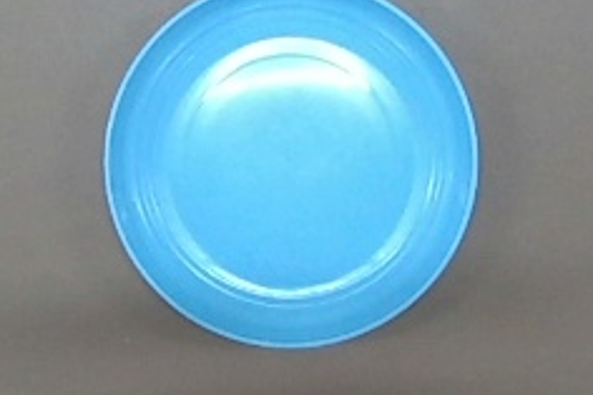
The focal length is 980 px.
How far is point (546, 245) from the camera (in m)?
0.543
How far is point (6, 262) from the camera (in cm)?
54.7
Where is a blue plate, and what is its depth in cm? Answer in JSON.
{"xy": [292, 144], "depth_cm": 53.4}
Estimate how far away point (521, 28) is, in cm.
53.1
